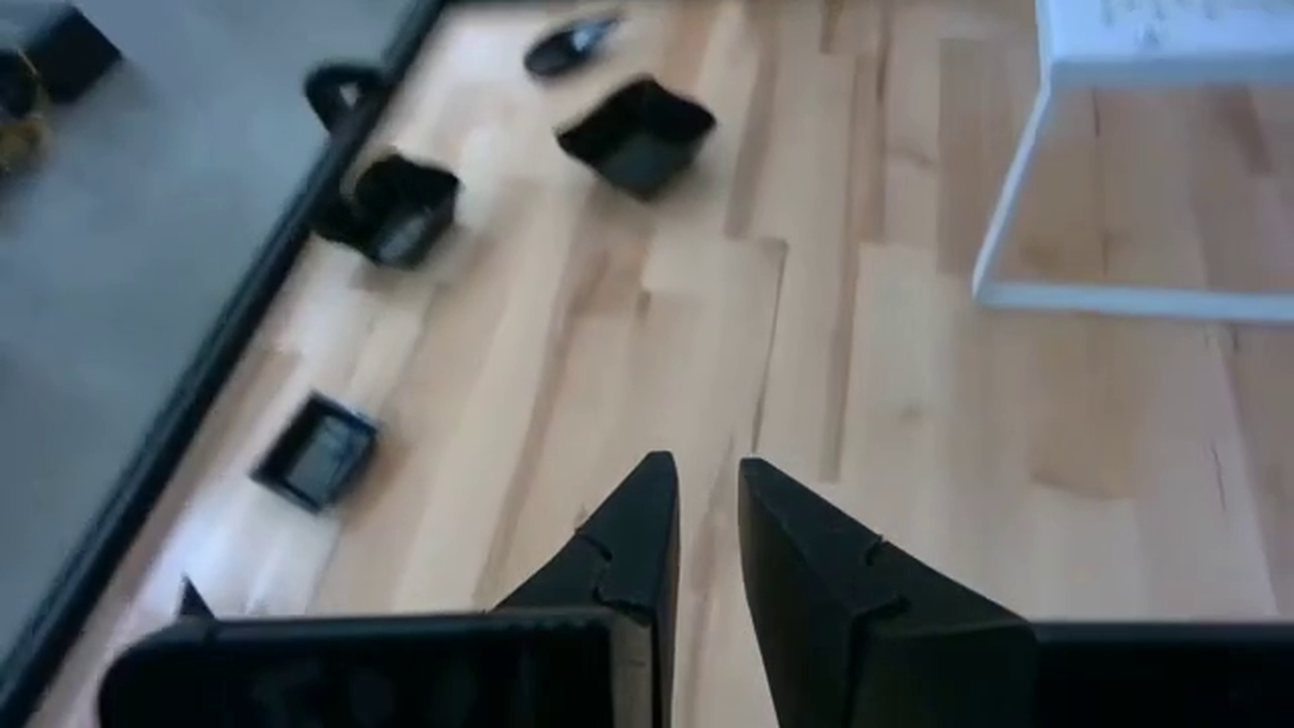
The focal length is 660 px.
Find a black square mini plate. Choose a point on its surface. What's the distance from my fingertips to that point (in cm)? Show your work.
Where the fingertips would meet: pixel (713, 484), depth ~ 11.0 cm
Black square mini plate: pixel (316, 458), depth ~ 39.5 cm
Forward = object depth - fingertip depth = 39.5 - 11.0 = 28.5 cm
Right of the fingertips ~ -21.4 cm
Down from the fingertips ~ 3.4 cm
Total distance = sqrt(forward**2 + right**2 + down**2) = sqrt(28.5**2 + (-21.4)**2 + 3.4**2) = 35.8 cm
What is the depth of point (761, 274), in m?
0.404
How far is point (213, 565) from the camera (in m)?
0.376
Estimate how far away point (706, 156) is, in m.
0.464
